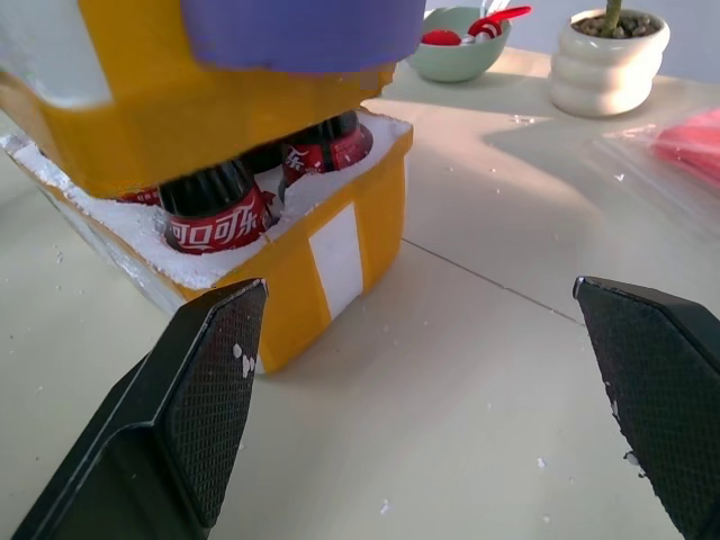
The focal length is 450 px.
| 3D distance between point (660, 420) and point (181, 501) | 0.075 meters. |
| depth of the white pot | 0.409 meters. |
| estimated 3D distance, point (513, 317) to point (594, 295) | 0.190 meters. |
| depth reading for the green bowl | 0.491 meters. |
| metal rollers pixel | Not in the image. |
